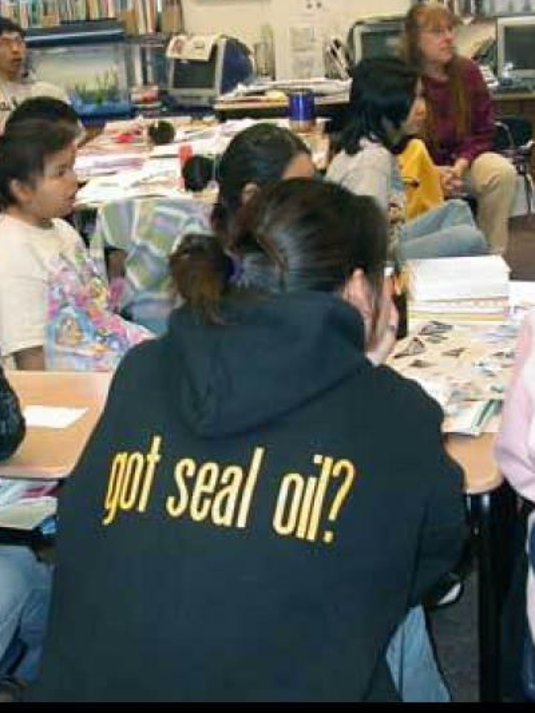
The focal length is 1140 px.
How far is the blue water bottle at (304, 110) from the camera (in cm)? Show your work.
Edges: (301, 89), (304, 131)
Actual span ≈ 18.6 cm
Span in pixels = √((304 − 301)² + (131 − 89)²) = 42 px
Distance = focal length × actual span ÷ span in pixels = 1140 × 18.6 ÷ 42 = 504.9 cm
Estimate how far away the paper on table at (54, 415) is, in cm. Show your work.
Edges: (22, 409), (86, 413)
Actual span ≈ 11.5 cm
Span in pixels = √((86 − 22)² + (413 − 409)²) = 64 px
Distance = focal length × actual span ÷ span in pixels = 1140 × 11.5 ÷ 64 = 204.8 cm
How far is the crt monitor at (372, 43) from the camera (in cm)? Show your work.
Edges: (347, 39), (403, 39)
Actual span ≈ 31.4 cm
Span in pixels = 403 − 347 = 56 px
Distance = focal length × actual span ÷ span in pixels = 1140 × 31.4 ÷ 56 = 639.2 cm
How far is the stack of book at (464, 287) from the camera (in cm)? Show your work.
Edges: (407, 293), (510, 286)
Actual span ≈ 22.2 cm
Span in pixels = √((510 − 407)² + (293 − 286)²) = 103 px
Distance = focal length × actual span ÷ span in pixels = 1140 × 22.2 ÷ 103 = 245.7 cm
